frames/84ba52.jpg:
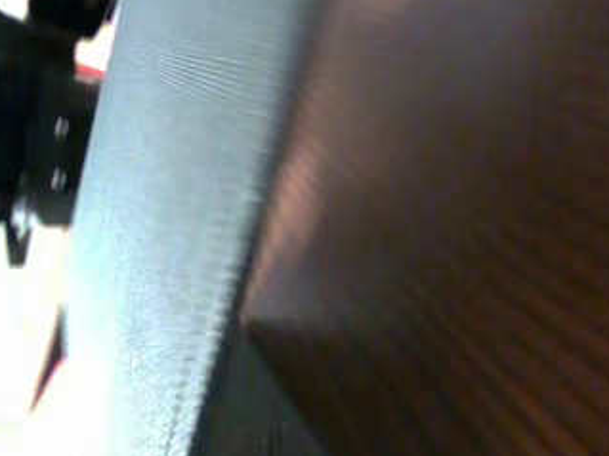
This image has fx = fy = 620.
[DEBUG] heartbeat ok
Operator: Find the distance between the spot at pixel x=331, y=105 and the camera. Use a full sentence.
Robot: From the lens, the spot at pixel x=331, y=105 is about 0.249m away.
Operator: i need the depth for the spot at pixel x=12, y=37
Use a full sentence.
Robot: The distance between the lens and the spot at pixel x=12, y=37 is 0.253m.
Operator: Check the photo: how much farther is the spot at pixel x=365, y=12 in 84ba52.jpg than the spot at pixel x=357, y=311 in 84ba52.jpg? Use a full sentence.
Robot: The front-to-back separation from the spot at pixel x=357, y=311 in 84ba52.jpg back to the spot at pixel x=365, y=12 in 84ba52.jpg is 0.045m.
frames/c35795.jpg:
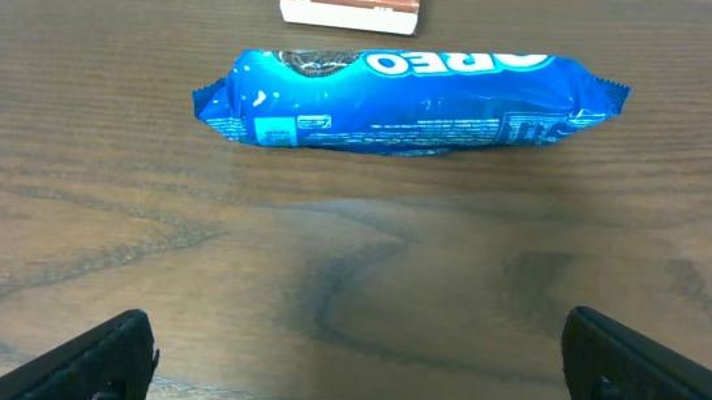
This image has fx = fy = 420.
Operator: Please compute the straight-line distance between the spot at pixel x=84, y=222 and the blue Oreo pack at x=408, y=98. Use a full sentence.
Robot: distance from the spot at pixel x=84, y=222 to the blue Oreo pack at x=408, y=98 is roughly 0.150m
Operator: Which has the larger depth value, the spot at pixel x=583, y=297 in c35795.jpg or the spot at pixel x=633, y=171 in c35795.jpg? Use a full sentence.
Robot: Looking at the spot at pixel x=583, y=297 in c35795.jpg and the spot at pixel x=633, y=171 in c35795.jpg, the one further back is the spot at pixel x=633, y=171 in c35795.jpg.
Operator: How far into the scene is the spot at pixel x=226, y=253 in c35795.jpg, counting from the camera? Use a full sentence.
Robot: The picture puts the spot at pixel x=226, y=253 in c35795.jpg at a depth of 0.182m.
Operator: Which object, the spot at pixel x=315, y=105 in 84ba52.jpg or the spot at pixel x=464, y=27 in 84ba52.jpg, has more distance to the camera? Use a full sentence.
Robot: As for the spot at pixel x=315, y=105 in 84ba52.jpg and the spot at pixel x=464, y=27 in 84ba52.jpg, the farther away is the spot at pixel x=315, y=105 in 84ba52.jpg.
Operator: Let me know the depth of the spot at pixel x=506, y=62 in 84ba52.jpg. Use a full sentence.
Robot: Measured from the camera, the spot at pixel x=506, y=62 in 84ba52.jpg is 0.172m away.
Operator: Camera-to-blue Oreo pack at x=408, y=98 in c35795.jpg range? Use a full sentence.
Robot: The estimated depth of the blue Oreo pack at x=408, y=98 in c35795.jpg from the camera is 0.174m.
